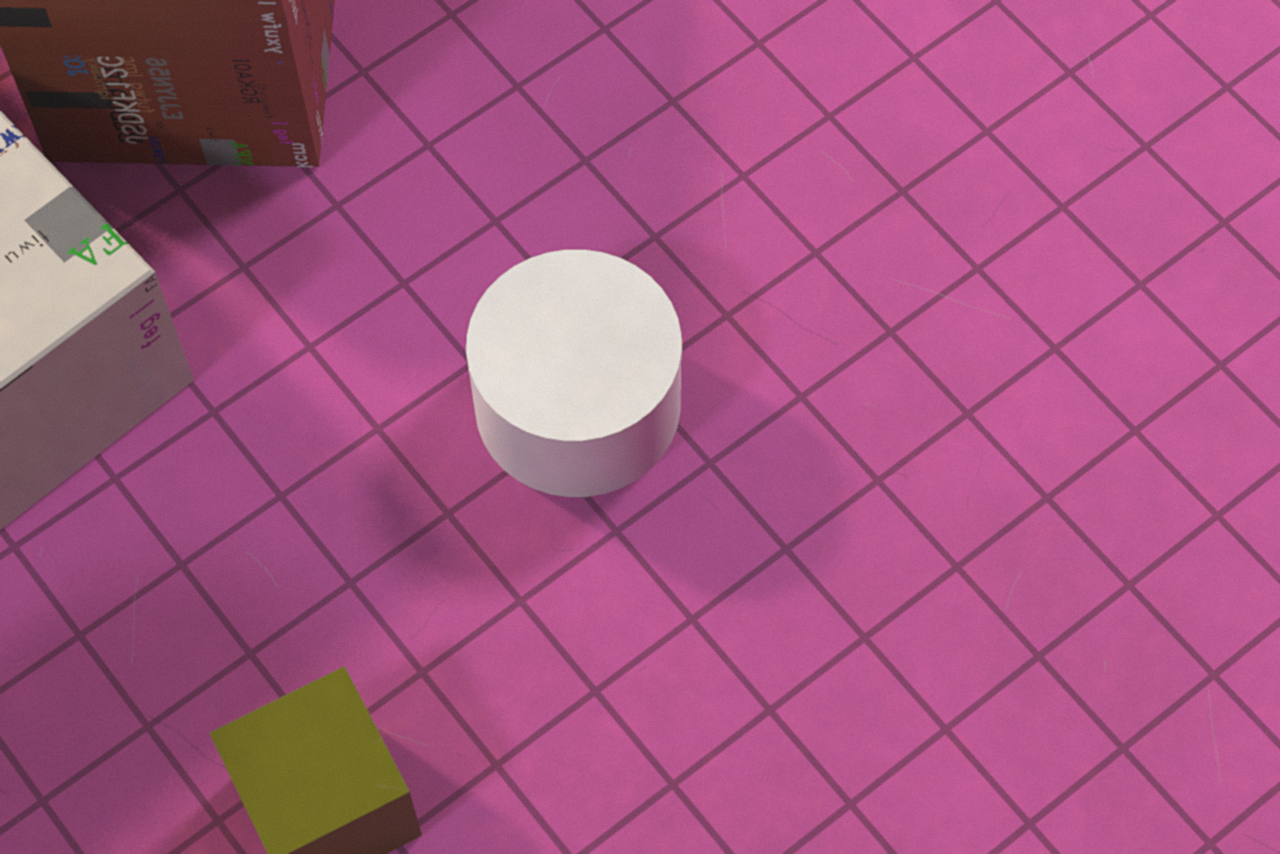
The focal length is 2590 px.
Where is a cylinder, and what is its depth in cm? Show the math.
Location: (575, 372)
Endpoints: (574, 250), (574, 496)
Span in pixels = 496 - 250 = 246 px
Real span ≈ 5.4 cm
Distance = focal length · real span / span in pixels = 2590 · 5.4 / 246 = 56.9 cm
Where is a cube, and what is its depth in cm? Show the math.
Location: (318, 773)
Endpoints: (250, 817), (386, 749)
Span in pixels = √((386 - 250)² + (817 - 749)²) = 152 px
Real span ≈ 3.0 cm
Distance = focal length · real span / span in pixels = 2590 · 3.0 / 152 = 51.1 cm
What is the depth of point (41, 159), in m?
0.552
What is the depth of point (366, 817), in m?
0.513
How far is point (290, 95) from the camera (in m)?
0.582
